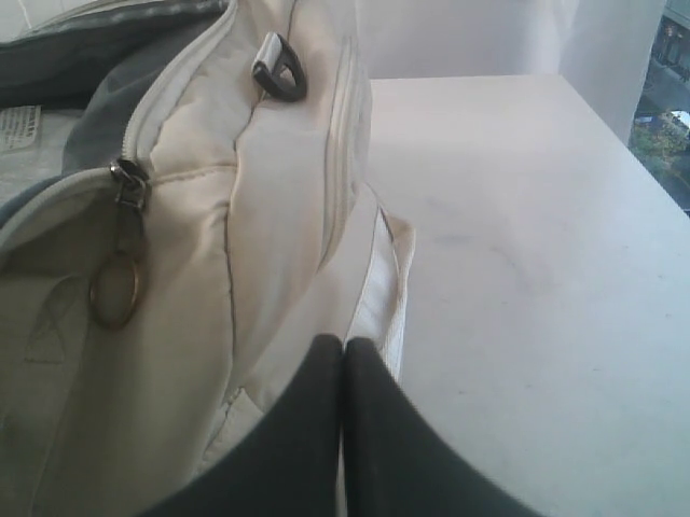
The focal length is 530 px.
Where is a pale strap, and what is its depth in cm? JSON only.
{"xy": [383, 292], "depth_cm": 34.2}
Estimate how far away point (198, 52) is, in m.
0.252
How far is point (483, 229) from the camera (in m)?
0.437
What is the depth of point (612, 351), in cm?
33.2
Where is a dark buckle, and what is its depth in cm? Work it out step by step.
Pixel: (281, 65)
Opposite edges: (261, 49), (301, 100)
Size in the image = √((301 - 261)² + (100 - 49)²) = 65 px
Real size ≈ 3.1 cm
Distance = focal length × real size / size in the image = 530 × 3.1 / 65 = 25.3 cm
